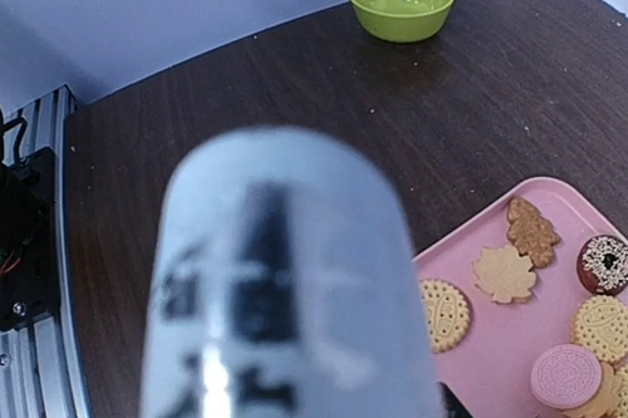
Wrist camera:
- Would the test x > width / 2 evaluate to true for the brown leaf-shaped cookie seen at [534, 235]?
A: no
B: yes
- B
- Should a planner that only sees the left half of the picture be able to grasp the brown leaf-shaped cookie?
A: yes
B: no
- B
